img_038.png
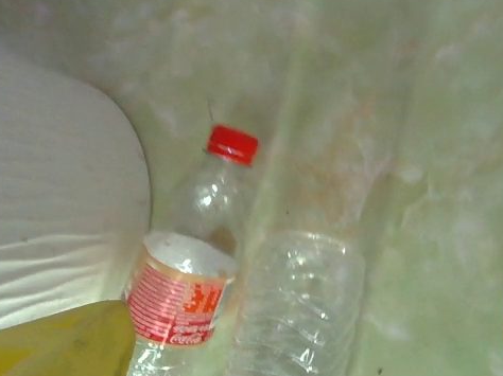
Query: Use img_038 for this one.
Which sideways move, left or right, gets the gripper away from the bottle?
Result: right
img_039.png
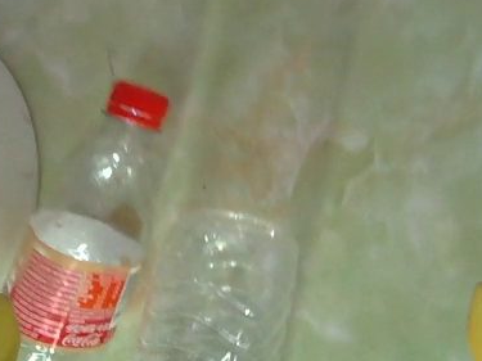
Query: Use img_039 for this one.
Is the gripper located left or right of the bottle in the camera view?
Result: right
